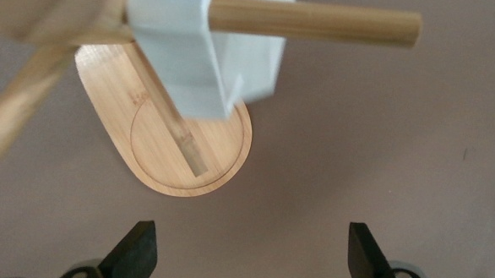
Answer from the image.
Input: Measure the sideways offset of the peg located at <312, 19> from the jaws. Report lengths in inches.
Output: For the peg located at <312, 19>: 0.8 in right.
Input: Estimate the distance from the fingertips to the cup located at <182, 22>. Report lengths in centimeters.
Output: It's 11.8 cm.
